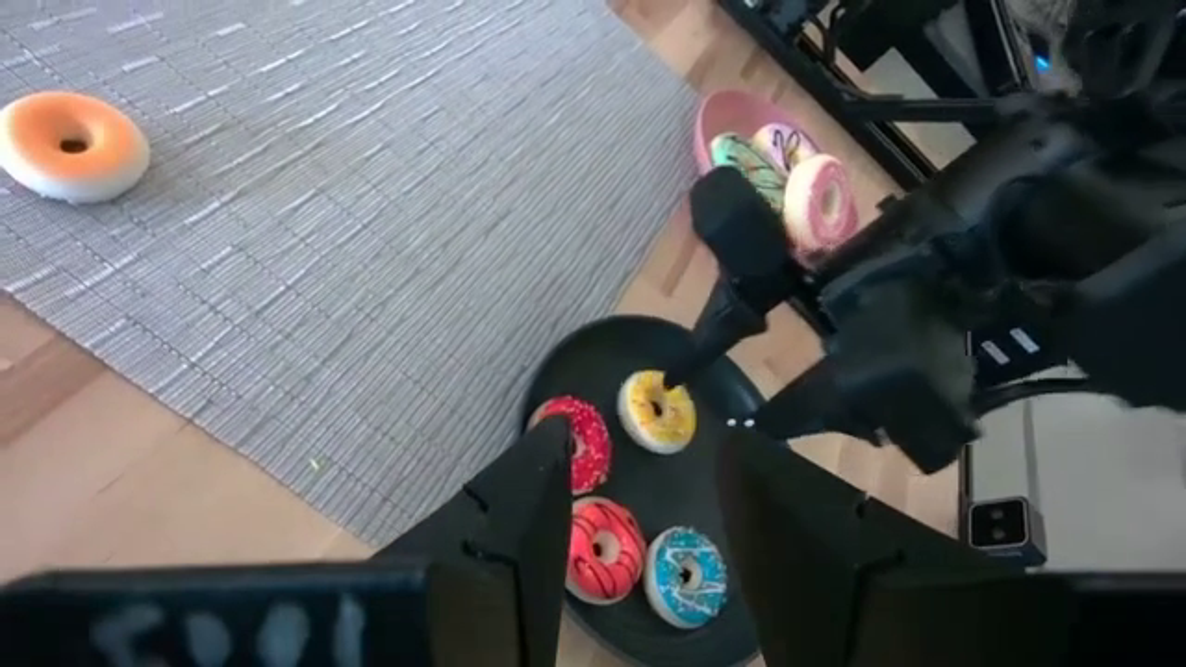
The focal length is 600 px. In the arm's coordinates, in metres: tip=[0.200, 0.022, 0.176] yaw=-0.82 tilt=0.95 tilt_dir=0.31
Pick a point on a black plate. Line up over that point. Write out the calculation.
Black plate: at (664, 484)
Spot straight below the gripper: (387, 564)
Gap right in the picture ≈ 0.147 m
Gap up in the picture ≈ 0.052 m
Picture right, in the arm's axes = (cos(yaw), sin(yaw)) = (cos(-0.82), sin(-0.82)) = (0.682, -0.731)
Picture up, in the arm's axes = (-sin(yaw), cos(yaw)) = (0.731, 0.682)
Move = gap right · picture right + gap up · picture up = 0.147 · (0.682, -0.731) + 0.052 · (0.731, 0.682) = (0.138, -0.072) m
Goal = tip + move = (0.200, 0.022) + (0.138, -0.072) = (0.338, -0.050) m
Distance to move = √(0.138² + (-0.072)²) = 0.156 m
Lined up already (within 0.02 m)? 0.156 ≥ 0.02, so no
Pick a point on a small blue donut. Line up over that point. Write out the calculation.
Small blue donut: at (686, 566)
Spot straight below the gripper: (387, 564)
Gap right in the picture ≈ 0.151 m
Gap up in the picture ≈ 0.007 m
Picture right, in the arm's axes = (cos(yaw), sin(yaw)) = (cos(-0.82), sin(-0.82)) = (0.682, -0.731)
Picture up, in the arm's axes = (-sin(yaw), cos(yaw)) = (0.731, 0.682)
Move = gap right · picture right + gap up · picture up = 0.151 · (0.682, -0.731) + 0.007 · (0.731, 0.682) = (0.108, -0.106) m
Goal = tip + move = (0.200, 0.022) + (0.108, -0.106) = (0.308, -0.084) m
Distance to move = √(0.108² + (-0.106)²) = 0.151 m
Lined up already (within 0.02 m)? 0.151 ≥ 0.02, so no
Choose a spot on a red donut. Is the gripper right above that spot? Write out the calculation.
Red donut: at (606, 547)
Spot straight below the gripper: (387, 564)
Gap right in the picture ≈ 0.102 m
Gap up in the picture ≈ 0.013 m
Picture right, in the arm's axes = (cos(yaw), sin(yaw)) = (cos(-0.82), sin(-0.82)) = (0.682, -0.731)
Picture up, in the arm's axes = (-sin(yaw), cos(yaw)) = (0.731, 0.682)
Move = gap right · picture right + gap up · picture up = 0.102 · (0.682, -0.731) + 0.013 · (0.731, 0.682) = (0.079, -0.066) m
Goal = tip + move = (0.200, 0.022) + (0.079, -0.066) = (0.279, -0.044) m
Distance to move = √(0.079² + (-0.066)²) = 0.103 m
Lined up (within 0.02 m)? 0.103 ≥ 0.02, so no
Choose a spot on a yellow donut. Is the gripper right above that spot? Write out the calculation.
Yellow donut: at (656, 410)
Spot straight below the gripper: (387, 564)
Gap right in the picture ≈ 0.139 m
Gap up in the picture ≈ 0.095 m
Picture right, in the arm's axes = (cos(yaw), sin(yaw)) = (cos(-0.82), sin(-0.82)) = (0.682, -0.731)
Picture up, in the arm's axes = (-sin(yaw), cos(yaw)) = (0.731, 0.682)
Move = gap right · picture right + gap up · picture up = 0.139 · (0.682, -0.731) + 0.095 · (0.731, 0.682) = (0.164, -0.037) m
Goal = tip + move = (0.200, 0.022) + (0.164, -0.037) = (0.364, -0.015) m
Distance to move = √(0.164² + (-0.037)²) = 0.168 m
Lined up (within 0.02 m)? 0.168 ≥ 0.02, so no
